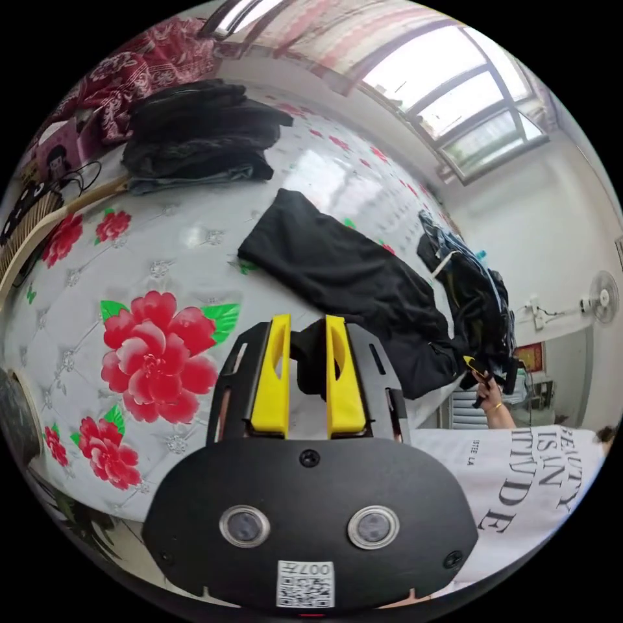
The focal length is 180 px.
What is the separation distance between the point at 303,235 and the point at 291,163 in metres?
0.296

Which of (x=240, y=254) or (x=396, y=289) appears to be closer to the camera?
(x=240, y=254)

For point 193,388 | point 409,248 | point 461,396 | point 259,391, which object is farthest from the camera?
point 461,396

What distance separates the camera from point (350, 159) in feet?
2.105

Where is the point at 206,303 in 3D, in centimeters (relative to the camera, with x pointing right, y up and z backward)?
(-15.5, 1.9, -23.8)

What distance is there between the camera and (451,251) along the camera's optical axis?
2.267ft

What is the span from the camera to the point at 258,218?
0.321 metres

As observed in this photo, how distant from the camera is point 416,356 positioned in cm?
43.3

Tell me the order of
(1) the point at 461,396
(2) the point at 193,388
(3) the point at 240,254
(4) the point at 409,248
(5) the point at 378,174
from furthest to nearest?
(1) the point at 461,396, (5) the point at 378,174, (4) the point at 409,248, (3) the point at 240,254, (2) the point at 193,388

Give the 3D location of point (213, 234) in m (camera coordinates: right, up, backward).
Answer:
(-0.172, 0.139, -0.267)

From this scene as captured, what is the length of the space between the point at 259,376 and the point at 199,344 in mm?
194

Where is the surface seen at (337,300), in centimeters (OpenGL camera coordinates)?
(4.6, 3.0, -35.1)

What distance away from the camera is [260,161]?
1.004ft

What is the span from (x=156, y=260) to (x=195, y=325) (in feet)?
0.404

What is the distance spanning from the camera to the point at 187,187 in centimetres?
25.6

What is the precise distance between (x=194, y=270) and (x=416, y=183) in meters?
1.772

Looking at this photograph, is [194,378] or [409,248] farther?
[409,248]

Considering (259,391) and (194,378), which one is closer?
(259,391)

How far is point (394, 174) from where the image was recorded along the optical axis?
907 millimetres

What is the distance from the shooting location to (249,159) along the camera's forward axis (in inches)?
11.44

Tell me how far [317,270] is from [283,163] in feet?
1.210

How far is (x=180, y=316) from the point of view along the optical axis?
0.214m

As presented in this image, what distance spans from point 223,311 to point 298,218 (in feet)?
0.816
